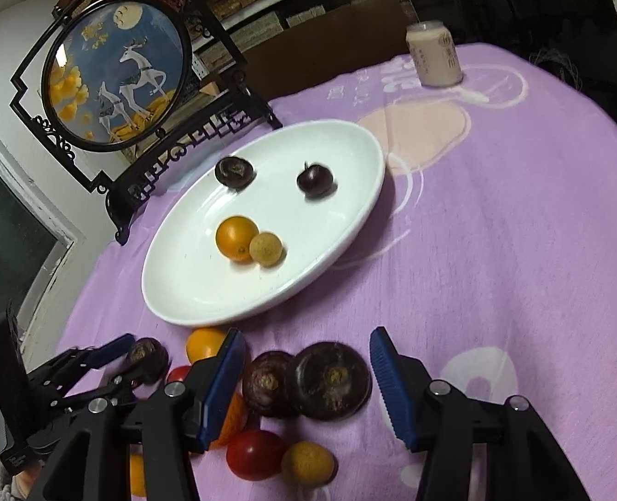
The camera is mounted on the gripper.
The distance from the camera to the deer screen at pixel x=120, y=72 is 34 centimetres.
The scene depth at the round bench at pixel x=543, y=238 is 13 centimetres.
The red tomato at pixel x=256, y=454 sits 11 centimetres from the camera.
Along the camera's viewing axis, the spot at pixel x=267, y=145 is 33 centimetres out.
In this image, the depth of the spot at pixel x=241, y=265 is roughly 24 centimetres.
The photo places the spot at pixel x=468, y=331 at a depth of 12 centimetres.
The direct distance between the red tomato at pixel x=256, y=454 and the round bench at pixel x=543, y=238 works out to 20 centimetres.
